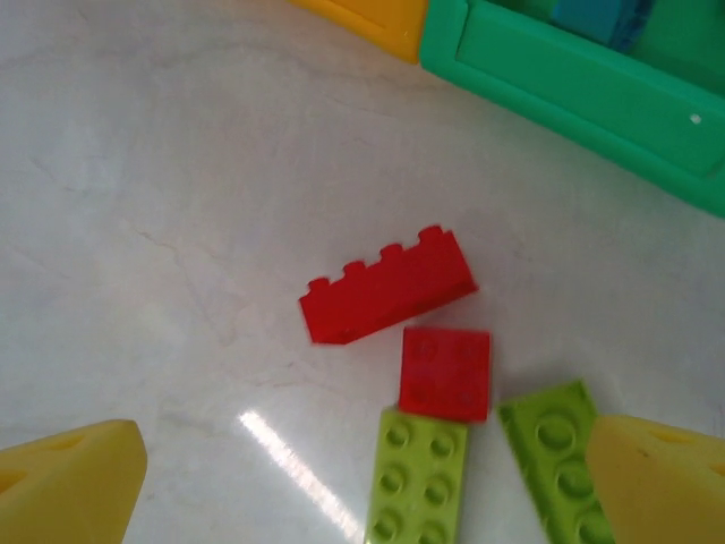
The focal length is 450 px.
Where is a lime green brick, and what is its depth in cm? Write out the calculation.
Position in the image: (421, 450)
Edge pixels: (374, 475), (462, 486)
Span in pixels = sqrt((462 - 374)**2 + (486 - 475)**2) = 89 px
True span ~ 3.0 cm
Depth = focal length * true span / span in pixels = 450 * 3.0 / 89 = 15.2 cm
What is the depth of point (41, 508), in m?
0.066
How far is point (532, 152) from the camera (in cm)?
18.1
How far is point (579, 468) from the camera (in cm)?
14.8
